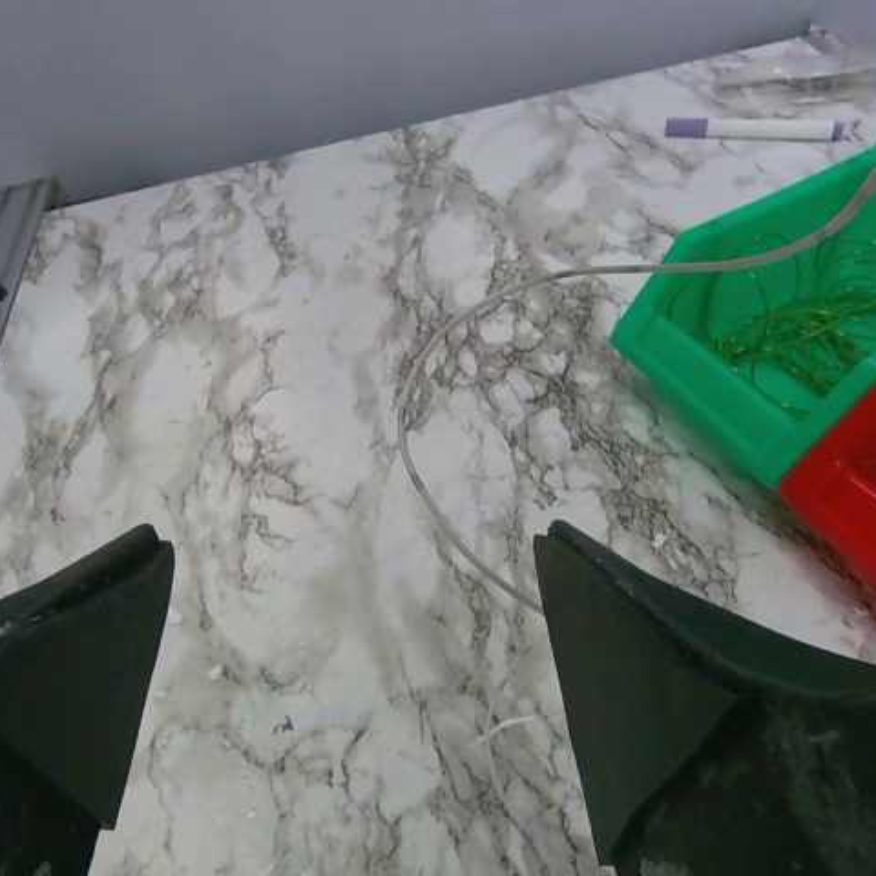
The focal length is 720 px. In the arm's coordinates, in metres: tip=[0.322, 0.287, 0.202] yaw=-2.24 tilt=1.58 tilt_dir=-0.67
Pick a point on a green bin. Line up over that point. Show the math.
Green bin: pixel (692, 393)
Going straight down, the gripper lands at: (437, 790)
Error right in the image: about 0.141 m
Error up in the image: about 0.167 m
Image right, in the arm's axes = (cos(yaw), sin(yaw)) = (cos(-2.24), sin(-2.24)) = (-0.620, -0.784)
Image up, in the arm's axes = (-sin(yaw), cos(yaw)) = (0.784, -0.620)
Move = error right * image right + error up * image up = 0.141 * (-0.620, -0.784) + 0.167 * (0.784, -0.620) = (0.044, -0.214) m
New position = tip + move = (0.322, 0.287) + (0.044, -0.214) = (0.366, 0.073) m
Distance to move = sqrt(0.044^2 + (-0.214)^2) = 0.218 m
Lined up before moving (within 0.02 m)? 0.218 >= 0.02, so no
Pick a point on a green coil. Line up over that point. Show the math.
Green coil: pixel (811, 311)
Going straight down, the gripper lands at: (437, 790)
Error right in the image: about 0.229 m
Error up in the image: about 0.239 m
Image right, in the arm's axes = (cos(yaw), sin(yaw)) = (cos(-2.24), sin(-2.24)) = (-0.620, -0.784)
Image up, in the arm's axes = (-sin(yaw), cos(yaw)) = (0.784, -0.620)
Move = error right * image right + error up * image up = 0.229 * (-0.620, -0.784) + 0.239 * (0.784, -0.620) = (0.045, -0.328) m
New position = tip + move = (0.322, 0.287) + (0.045, -0.328) = (0.367, -0.041) m
Distance to move = sqrt(0.045^2 + (-0.328)^2) = 0.331 m
Lined up before moving (within 0.02 m)? 0.331 >= 0.02, so no
